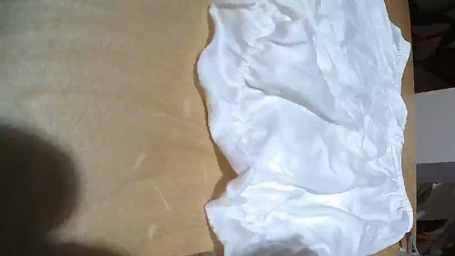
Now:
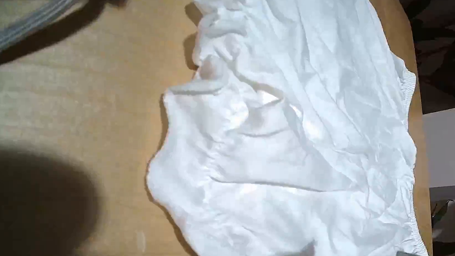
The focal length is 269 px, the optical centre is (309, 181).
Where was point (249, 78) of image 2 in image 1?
[277, 0]
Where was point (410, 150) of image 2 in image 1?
[401, 112]
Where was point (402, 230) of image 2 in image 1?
[391, 181]
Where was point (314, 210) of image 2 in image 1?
[318, 132]
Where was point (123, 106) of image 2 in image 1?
[180, 1]
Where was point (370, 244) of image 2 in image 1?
[364, 177]
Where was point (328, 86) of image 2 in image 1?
[335, 32]
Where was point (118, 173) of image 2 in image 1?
[174, 50]
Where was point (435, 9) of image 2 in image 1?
out of view
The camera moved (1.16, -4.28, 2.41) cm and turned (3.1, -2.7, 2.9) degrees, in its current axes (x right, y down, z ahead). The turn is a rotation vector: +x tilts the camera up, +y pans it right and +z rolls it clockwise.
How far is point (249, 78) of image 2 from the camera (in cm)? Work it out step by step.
Same point in image 1: (277, 0)
Lens distortion: too large to triangulate
Depth by eye: about 12.0 cm
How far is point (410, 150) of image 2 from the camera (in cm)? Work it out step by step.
Same point in image 1: (401, 112)
Lens distortion: small
With the camera's turn undone = (401, 112) rotated by (-3.1, 2.7, -2.9) degrees = (411, 121)
Shift in y = 121 - 150 = -29 px
Pixels from centre = 121 - 181 = -60 px
Depth = (focal length * move down - pixels from centre * move ahead) / shift = (269 * (-4.28) - (-60) * 2.41) / (-29) = (-1151.32 - (-144.6)) / (-29) = -1006.72 / (-29) = 34.7 cm
